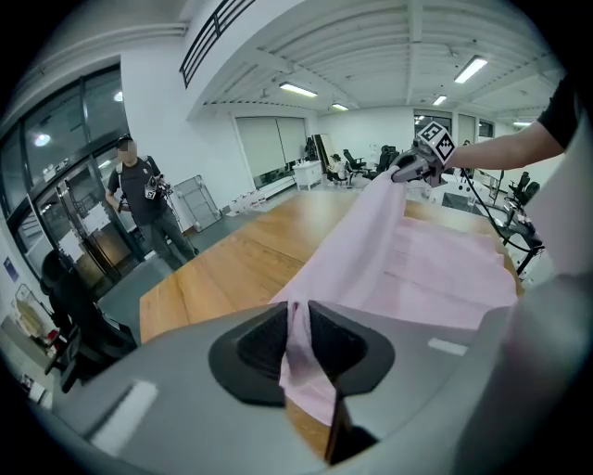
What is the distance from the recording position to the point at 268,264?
14.95 inches

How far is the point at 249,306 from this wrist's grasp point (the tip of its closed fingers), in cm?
22.4

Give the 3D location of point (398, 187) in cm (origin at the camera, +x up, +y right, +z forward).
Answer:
(12.0, 26.6, 30.0)

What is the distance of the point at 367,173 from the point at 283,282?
374.6 centimetres

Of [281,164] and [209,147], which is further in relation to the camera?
[281,164]

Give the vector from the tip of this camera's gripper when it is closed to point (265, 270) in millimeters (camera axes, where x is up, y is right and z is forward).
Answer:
(-42, -86, 254)

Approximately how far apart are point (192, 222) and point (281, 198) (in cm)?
250.9

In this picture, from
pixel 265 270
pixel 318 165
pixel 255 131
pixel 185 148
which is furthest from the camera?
pixel 318 165

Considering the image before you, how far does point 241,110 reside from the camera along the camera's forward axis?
2.86 meters

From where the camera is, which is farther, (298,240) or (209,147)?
(209,147)

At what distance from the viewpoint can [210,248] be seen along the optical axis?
0.52m

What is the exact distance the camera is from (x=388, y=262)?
29.1 cm

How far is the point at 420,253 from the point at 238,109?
4536mm

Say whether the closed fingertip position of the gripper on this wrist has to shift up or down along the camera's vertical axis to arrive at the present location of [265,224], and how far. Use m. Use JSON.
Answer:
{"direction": "up", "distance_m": 0.100}

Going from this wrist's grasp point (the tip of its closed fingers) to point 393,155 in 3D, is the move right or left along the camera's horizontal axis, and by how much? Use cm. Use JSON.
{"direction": "right", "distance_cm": 252.2}

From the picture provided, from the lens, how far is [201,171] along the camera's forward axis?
2612 millimetres

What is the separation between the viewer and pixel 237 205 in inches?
132.49

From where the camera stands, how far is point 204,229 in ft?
9.17

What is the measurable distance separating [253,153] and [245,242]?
4.09 metres

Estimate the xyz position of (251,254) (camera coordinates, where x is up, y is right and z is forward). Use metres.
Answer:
(-0.063, -0.137, 0.432)

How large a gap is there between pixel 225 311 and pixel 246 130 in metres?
4.45

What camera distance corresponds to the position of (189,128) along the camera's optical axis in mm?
2111

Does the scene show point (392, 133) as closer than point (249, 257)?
No

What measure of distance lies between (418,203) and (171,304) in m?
0.98

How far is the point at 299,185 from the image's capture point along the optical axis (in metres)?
4.47

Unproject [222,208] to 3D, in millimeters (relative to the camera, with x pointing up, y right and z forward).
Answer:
(654, -1770, 3196)

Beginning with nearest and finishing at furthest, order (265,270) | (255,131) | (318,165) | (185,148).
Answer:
(265,270) < (185,148) < (255,131) < (318,165)
